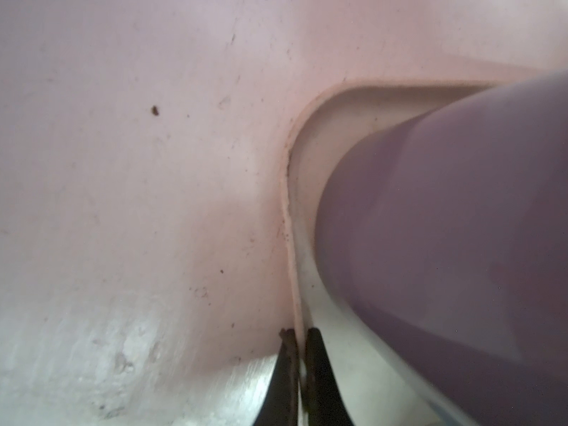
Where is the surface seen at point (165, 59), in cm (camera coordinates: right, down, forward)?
(-3.9, -4.7, 8.1)

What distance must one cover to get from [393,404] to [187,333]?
0.10 metres

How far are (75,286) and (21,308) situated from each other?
0.047 feet

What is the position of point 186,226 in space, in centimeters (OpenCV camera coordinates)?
(-3.4, 0.4, 8.7)

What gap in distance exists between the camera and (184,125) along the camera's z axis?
84 millimetres

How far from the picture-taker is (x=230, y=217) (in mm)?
90

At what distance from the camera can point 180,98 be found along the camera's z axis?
83mm

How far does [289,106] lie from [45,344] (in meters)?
0.11

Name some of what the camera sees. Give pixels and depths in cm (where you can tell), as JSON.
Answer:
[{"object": "purple mug", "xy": [475, 240]}, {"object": "tray", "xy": [308, 158], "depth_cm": 9.4}]

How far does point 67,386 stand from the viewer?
0.08m

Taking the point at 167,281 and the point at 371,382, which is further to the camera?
the point at 371,382

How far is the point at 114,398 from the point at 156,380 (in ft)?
0.04

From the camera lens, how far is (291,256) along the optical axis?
0.317 ft

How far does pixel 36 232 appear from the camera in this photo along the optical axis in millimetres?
78

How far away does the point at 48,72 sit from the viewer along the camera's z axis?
2.94 inches

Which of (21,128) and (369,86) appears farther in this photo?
(369,86)

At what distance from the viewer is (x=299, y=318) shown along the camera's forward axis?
98 mm
